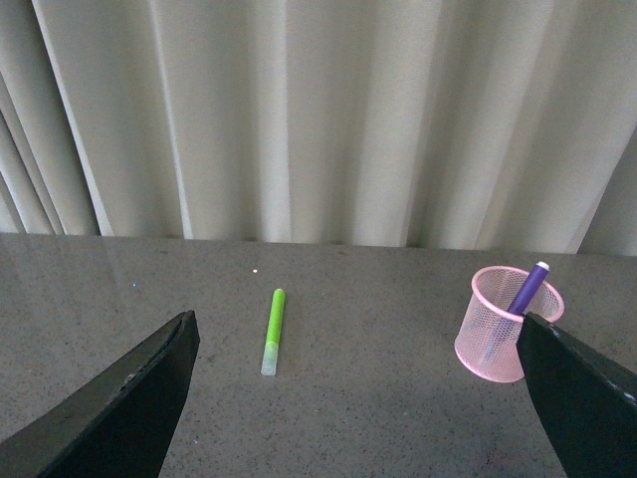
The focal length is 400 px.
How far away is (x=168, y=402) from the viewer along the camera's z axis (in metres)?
0.085

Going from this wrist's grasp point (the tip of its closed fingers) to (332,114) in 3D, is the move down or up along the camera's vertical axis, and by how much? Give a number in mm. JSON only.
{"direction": "up", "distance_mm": 205}

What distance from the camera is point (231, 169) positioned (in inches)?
24.17

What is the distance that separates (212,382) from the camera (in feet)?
1.354

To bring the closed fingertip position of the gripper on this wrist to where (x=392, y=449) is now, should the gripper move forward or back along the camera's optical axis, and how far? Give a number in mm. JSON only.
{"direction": "forward", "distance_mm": 257}

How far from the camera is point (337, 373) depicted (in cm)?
43.0

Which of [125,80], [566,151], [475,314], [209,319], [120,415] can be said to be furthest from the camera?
[566,151]

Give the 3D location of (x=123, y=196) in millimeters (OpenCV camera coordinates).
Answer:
(-306, -77, 623)

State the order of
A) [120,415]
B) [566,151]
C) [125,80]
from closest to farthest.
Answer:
1. [120,415]
2. [125,80]
3. [566,151]

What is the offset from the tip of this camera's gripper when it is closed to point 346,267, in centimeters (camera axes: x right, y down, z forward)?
(3.5, 1.2, 50.3)

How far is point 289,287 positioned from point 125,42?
39.0 centimetres

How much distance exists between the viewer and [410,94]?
0.518 meters

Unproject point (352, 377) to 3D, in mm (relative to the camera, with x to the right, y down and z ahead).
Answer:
(37, 143, 427)

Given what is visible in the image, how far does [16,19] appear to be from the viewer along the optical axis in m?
0.473

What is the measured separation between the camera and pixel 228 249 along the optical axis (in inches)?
25.01

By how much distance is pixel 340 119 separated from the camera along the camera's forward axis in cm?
56.5

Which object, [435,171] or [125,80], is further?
[435,171]

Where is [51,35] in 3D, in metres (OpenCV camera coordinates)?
(-0.316, -0.249, 0.466)

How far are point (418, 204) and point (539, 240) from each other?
0.224 metres

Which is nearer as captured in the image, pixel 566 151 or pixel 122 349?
pixel 122 349

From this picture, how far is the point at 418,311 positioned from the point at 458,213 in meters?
0.201

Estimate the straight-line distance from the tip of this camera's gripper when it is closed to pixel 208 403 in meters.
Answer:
0.341

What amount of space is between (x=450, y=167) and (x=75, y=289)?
0.575 metres

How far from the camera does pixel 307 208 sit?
0.629 meters

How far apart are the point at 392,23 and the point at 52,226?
1.970 ft

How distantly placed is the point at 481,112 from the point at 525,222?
231mm

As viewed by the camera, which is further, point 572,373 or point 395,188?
point 395,188
